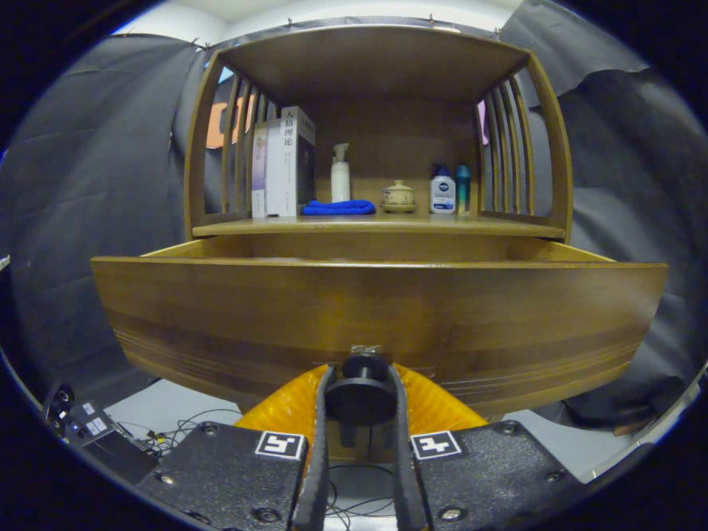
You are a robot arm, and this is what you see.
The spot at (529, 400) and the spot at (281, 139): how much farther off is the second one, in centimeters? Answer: 29 centimeters
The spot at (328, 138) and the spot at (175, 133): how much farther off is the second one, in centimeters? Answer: 28 centimeters
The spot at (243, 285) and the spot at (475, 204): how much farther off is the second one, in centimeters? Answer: 46 centimeters
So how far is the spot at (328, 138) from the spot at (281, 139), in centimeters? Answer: 18 centimeters
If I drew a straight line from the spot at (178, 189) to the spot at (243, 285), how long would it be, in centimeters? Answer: 123 centimeters
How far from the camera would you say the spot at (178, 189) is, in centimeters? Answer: 97 centimeters
